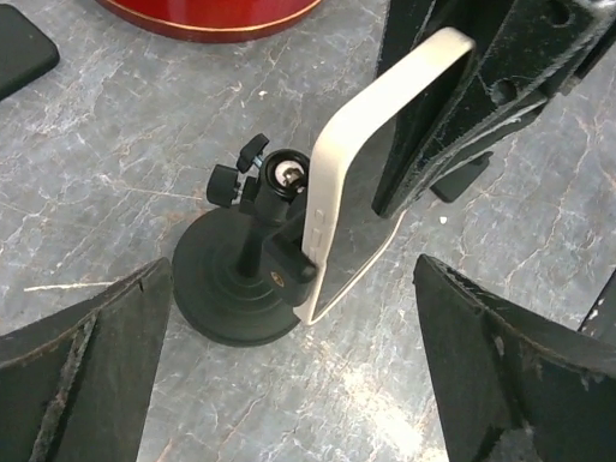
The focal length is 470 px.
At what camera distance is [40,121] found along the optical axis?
14.90 inches

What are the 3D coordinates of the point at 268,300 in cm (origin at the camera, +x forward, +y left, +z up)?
(35.6, 3.0, -5.2)

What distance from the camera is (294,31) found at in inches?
18.55

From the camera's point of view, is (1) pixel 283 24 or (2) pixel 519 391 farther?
(1) pixel 283 24

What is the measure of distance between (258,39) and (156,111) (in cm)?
13.0

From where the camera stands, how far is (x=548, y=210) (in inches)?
18.07

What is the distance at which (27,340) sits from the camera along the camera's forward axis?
0.276 feet

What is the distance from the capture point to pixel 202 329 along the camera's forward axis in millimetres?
343

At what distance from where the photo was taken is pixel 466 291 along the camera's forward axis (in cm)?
11.2

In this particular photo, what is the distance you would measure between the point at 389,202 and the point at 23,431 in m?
0.157

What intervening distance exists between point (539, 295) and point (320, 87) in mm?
279

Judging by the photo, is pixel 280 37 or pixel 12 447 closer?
pixel 12 447

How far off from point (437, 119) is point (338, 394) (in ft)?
0.813

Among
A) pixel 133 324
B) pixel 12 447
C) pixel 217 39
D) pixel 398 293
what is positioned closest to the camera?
pixel 12 447

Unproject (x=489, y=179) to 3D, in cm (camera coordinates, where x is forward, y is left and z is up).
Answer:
(45.8, -17.6, 5.0)

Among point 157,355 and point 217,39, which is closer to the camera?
point 157,355

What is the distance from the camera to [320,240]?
0.163 m

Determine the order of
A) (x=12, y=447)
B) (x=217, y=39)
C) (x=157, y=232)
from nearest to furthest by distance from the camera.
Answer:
(x=12, y=447) → (x=157, y=232) → (x=217, y=39)

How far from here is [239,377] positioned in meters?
0.345

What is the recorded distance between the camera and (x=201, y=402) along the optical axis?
0.333m

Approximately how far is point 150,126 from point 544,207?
377mm

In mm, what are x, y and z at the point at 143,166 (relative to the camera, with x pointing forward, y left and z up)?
(385, 136, 54)

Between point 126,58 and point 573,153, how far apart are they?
1.500ft
